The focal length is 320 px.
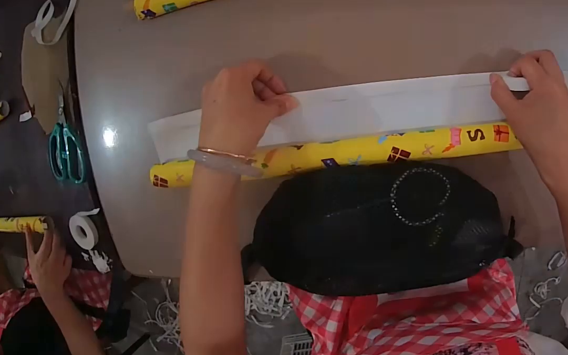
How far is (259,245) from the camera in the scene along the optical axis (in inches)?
14.07

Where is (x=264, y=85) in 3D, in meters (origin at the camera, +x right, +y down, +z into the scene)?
(-0.021, -0.091, 0.315)

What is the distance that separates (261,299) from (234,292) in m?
1.188

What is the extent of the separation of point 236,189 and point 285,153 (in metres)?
0.080

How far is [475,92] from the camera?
0.959 feet

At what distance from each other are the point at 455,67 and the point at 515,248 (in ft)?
0.780

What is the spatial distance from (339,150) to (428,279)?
0.165 m

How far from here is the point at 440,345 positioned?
22.3 centimetres

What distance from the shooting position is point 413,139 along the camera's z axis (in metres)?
0.291

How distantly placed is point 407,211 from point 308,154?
0.368 ft

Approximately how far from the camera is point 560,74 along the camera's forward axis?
0.716 feet

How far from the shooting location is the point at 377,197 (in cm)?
30.3

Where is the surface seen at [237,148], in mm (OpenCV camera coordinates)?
(-38, -23, 258)

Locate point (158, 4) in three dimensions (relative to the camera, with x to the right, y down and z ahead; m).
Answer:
(-0.145, -0.179, 0.295)

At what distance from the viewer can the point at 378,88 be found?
301mm

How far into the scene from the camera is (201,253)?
0.258 meters

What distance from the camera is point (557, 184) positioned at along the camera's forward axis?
220mm
